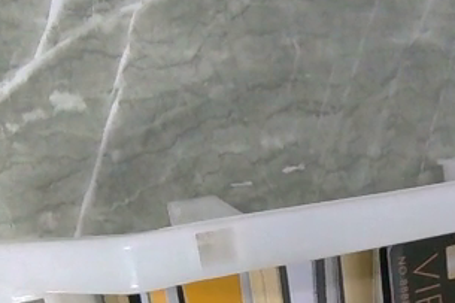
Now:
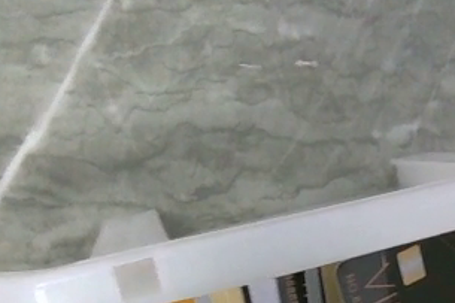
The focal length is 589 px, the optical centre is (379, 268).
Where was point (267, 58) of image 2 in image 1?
[256, 173]
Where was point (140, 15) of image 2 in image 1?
[131, 163]
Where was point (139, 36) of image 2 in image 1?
[133, 182]
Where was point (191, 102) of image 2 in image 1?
hidden
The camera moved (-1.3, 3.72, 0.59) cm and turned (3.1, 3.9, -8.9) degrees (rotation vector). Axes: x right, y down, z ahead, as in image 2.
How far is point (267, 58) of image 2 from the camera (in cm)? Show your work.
Match in image 1: (256, 173)
Lens distortion: small
With the camera's turn undone = (256, 173) rotated by (-3.1, -3.9, 8.9) degrees = (229, 183)
Disparity in y = 183 − 58 = 125 px
Pixels from centre = 183 − 268 = -85 px
Depth = (focal length × move down − pixels from centre × move ahead) ÷ disparity = (589 × 3.72 − (-85) × 0.59) ÷ 125 = (2191.08 − (-50.15)) ÷ 125 = 2241.23 ÷ 125 = 17.9 cm
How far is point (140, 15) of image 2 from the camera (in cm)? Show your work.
Match in image 1: (131, 163)
Lens distortion: small
With the camera's turn undone = (131, 163) rotated by (-3.1, -3.9, 8.9) degrees = (103, 152)
Disparity in y = 152 − 15 = 137 px
Pixels from centre = 152 − 268 = -116 px
Depth = (focal length × move down − pixels from centre × move ahead) ÷ disparity = (589 × 3.72 − (-116) × 0.59) ÷ 137 = (2191.08 − (-68.44)) ÷ 137 = 2259.52 ÷ 137 = 16.5 cm
